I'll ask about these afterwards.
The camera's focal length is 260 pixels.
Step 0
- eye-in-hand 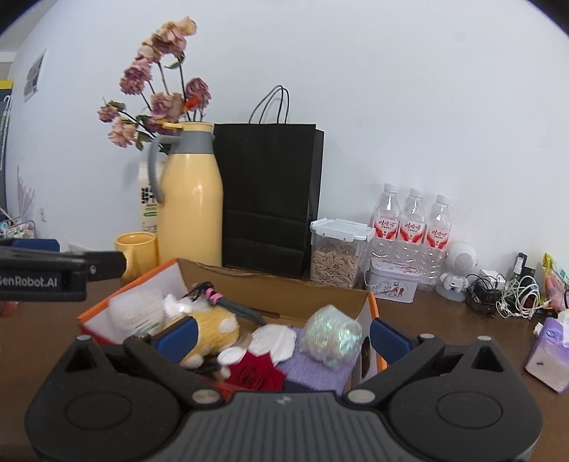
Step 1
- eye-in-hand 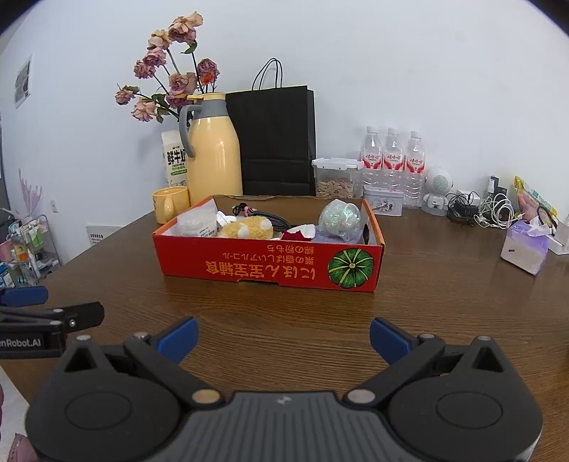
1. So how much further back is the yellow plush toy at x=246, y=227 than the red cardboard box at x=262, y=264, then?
roughly 6.1 centimeters
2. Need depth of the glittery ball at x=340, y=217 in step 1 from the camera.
roughly 38.1 centimeters
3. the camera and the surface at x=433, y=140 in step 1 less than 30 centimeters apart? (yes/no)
no
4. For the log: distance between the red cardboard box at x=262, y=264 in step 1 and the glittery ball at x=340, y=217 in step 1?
roughly 13.4 centimeters
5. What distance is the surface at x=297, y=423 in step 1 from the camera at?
roughly 4.8 centimeters
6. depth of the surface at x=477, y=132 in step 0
roughly 45.5 centimeters
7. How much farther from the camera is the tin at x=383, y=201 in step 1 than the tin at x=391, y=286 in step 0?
12.4 centimeters
